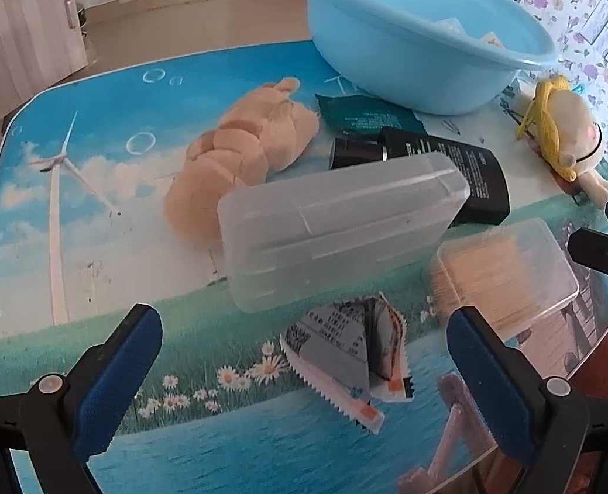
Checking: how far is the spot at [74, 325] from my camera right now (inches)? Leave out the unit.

6.0

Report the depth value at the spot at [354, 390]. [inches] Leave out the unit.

5.2

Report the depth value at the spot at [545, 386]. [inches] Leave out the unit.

2.6

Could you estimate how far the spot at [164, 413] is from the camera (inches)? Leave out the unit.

5.6

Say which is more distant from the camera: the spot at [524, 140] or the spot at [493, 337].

spot at [524, 140]

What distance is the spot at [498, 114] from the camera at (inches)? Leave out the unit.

11.7

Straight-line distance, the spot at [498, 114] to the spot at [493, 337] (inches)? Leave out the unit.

11.6

